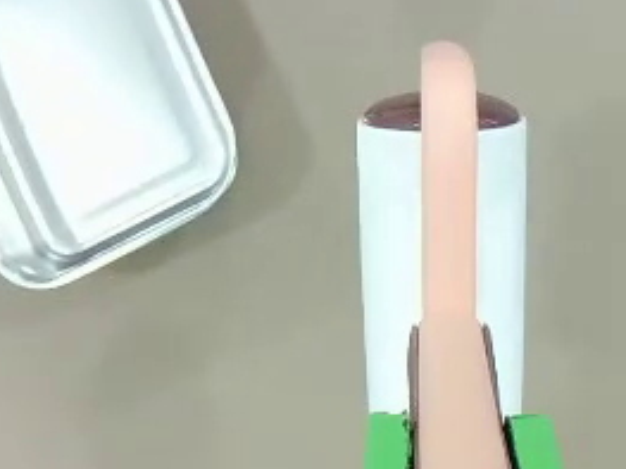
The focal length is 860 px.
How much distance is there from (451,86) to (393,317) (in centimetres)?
6.4

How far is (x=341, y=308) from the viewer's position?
0.43 m

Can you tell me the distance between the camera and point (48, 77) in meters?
0.43

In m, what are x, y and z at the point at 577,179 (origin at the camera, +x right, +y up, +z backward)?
(0.135, 0.029, -0.426)

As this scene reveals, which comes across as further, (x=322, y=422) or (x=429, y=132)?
(x=322, y=422)

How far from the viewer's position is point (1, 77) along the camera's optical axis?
430 mm

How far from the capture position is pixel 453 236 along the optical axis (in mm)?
190

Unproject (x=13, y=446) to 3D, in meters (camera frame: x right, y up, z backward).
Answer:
(-0.167, -0.112, -0.443)

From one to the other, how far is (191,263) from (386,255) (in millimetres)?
231

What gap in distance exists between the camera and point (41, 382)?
17.35 inches

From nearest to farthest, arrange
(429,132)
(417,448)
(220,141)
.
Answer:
1. (417,448)
2. (429,132)
3. (220,141)

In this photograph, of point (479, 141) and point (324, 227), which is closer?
point (479, 141)

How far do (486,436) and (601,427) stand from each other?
0.33 meters

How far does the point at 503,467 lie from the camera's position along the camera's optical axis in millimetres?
134

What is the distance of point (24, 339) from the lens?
439 millimetres

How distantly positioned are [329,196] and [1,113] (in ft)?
0.58

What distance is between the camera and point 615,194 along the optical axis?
427mm

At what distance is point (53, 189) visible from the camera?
0.43m

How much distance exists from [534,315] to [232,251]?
0.518ft

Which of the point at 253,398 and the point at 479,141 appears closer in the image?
the point at 479,141

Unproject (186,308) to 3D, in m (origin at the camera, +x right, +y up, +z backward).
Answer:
(-0.065, -0.037, -0.436)

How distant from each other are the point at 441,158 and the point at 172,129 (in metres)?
0.26

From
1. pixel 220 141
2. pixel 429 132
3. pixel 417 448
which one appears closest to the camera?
pixel 417 448
